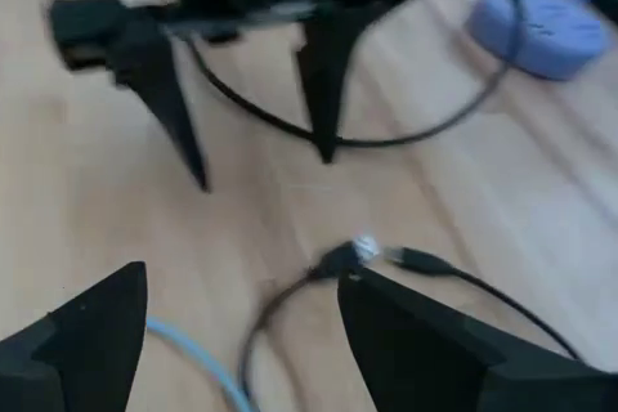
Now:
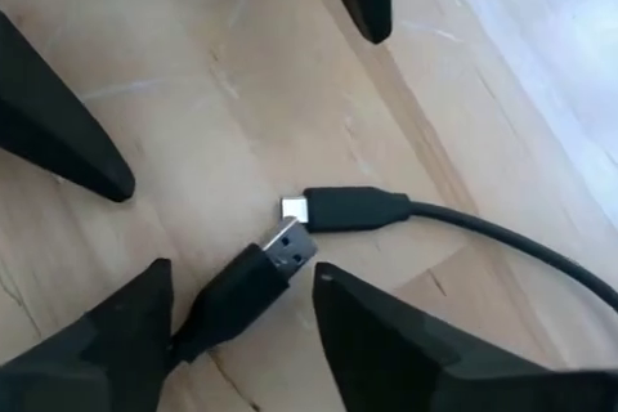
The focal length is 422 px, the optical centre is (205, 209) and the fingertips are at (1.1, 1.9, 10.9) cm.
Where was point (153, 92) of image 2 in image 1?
[322, 191]
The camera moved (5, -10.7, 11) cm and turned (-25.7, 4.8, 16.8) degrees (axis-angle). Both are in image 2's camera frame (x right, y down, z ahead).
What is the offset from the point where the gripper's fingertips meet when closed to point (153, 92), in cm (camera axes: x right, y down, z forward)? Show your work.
Match in image 1: (322, 191)
Lens distortion: small
With the camera's turn undone = (322, 191) rotated by (25.7, -4.8, -16.8) degrees = (257, -46)
Shift in y = -46 - 92 = -138 px
Pixels from centre = -46 - 209 = -255 px
Depth = (focal length * move down - pixels from centre * move ahead) / shift = (422 * (-10.7) - (-255) * 11) / (-138) = (-4515.4 - (-2805)) / (-138) = -1710.4 / (-138) = 12.4 cm
Right of the camera = (x - centre x) * depth / focal length = (153 - 205) * 12.4 / 422 = -1.5 cm
Down from the camera = (y - centre y) * depth / focal length = (92 - 209) * 12.4 / 422 = -3.4 cm
Offset = (right, down, depth) - fingertips = (-1.5, -3.4, 12.4) - (1.1, 1.9, 10.9) = (-2.6, -5.3, 1.5) cm
Between the fingers? no
